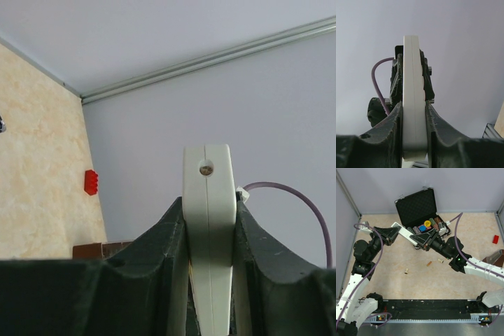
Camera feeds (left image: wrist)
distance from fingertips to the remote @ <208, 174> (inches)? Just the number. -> 1.3
